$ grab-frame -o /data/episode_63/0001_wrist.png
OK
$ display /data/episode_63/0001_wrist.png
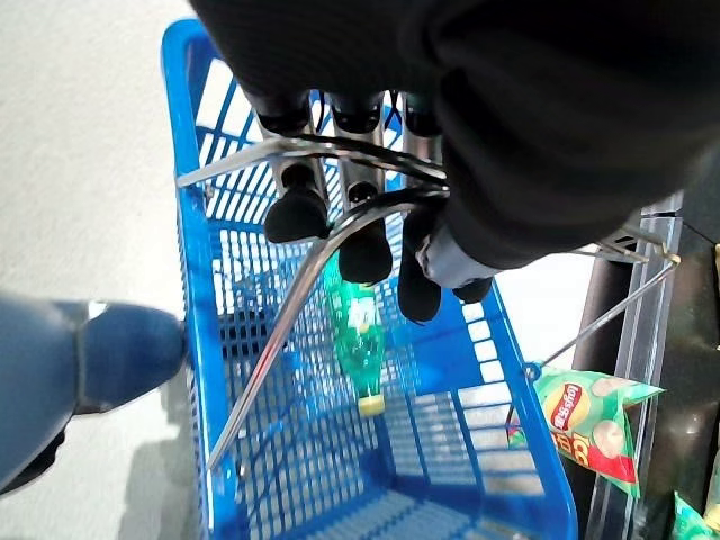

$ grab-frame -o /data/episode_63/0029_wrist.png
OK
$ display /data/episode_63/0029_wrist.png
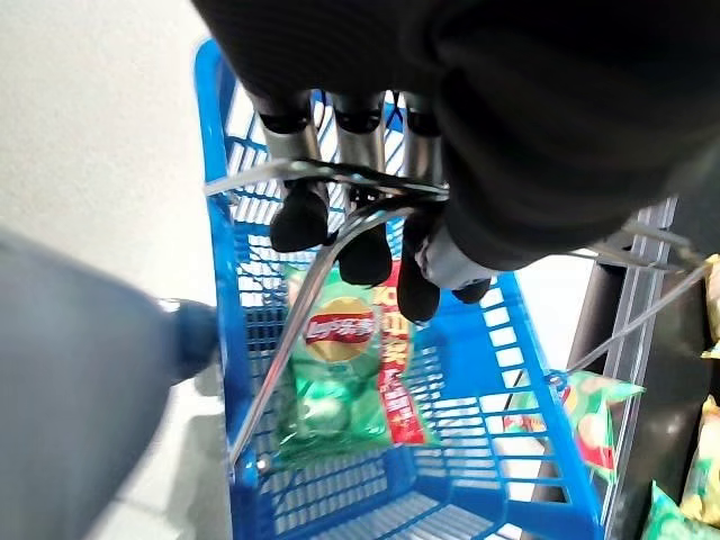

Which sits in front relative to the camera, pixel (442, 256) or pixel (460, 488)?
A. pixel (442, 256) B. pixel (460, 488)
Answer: A.
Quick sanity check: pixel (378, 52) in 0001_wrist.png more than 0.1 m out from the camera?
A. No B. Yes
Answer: A.
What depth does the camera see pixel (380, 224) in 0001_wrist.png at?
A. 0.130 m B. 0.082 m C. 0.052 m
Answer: A.
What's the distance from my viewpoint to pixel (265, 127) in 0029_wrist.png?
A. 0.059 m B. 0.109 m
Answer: B.
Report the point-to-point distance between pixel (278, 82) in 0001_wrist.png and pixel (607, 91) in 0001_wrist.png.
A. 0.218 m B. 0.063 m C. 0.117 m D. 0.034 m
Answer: B.
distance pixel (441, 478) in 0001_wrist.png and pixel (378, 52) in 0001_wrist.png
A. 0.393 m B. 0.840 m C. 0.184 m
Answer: A.
